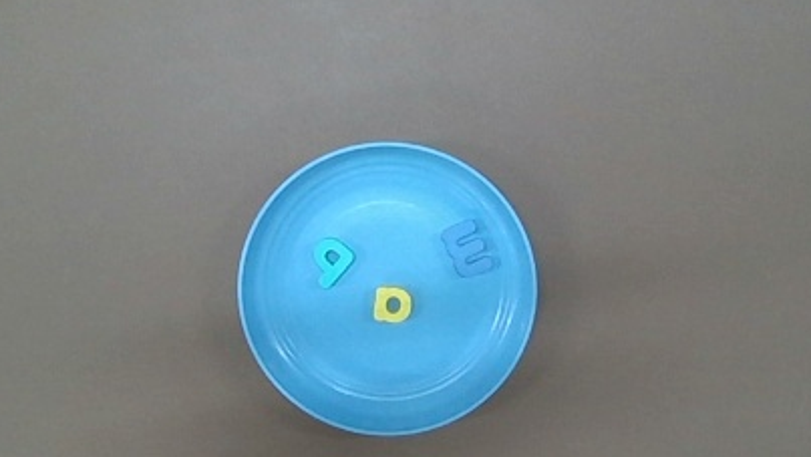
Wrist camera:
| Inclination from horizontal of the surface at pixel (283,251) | 20 degrees |
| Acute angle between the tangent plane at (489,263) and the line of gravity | 77 degrees |
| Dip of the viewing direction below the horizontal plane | 84 degrees |
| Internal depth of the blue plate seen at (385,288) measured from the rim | 20 mm |
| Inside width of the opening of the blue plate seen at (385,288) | 186 mm |
